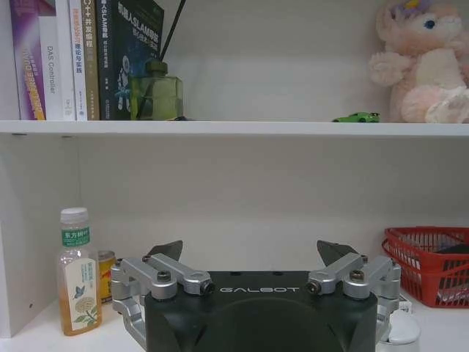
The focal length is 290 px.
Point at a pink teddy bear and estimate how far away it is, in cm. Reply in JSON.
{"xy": [426, 38], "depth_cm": 55.6}
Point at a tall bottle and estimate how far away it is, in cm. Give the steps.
Pixel: (77, 264)
Opposite edges: (73, 208), (82, 332)
Size in the image = sqrt((82 - 73)**2 + (332 - 208)**2) = 124 px
Actual size ~ 20.6 cm
Depth = focal length * actual size / size in the image = 290 * 20.6 / 124 = 48.2 cm
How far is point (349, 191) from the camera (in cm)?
69.2
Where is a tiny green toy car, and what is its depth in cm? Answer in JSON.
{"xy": [362, 116], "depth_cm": 50.1}
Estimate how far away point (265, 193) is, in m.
0.688
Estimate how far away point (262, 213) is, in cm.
69.3
